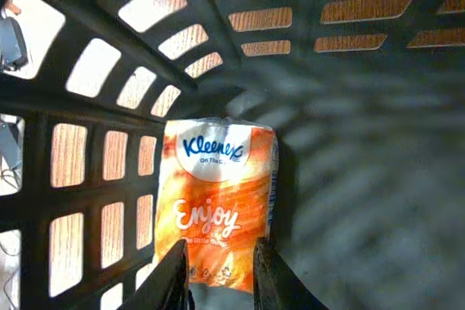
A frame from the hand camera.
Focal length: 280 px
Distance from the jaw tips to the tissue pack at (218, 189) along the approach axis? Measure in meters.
0.032 m more.
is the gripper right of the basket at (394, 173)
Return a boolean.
False
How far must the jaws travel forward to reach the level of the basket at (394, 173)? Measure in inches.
1.8 in ahead.
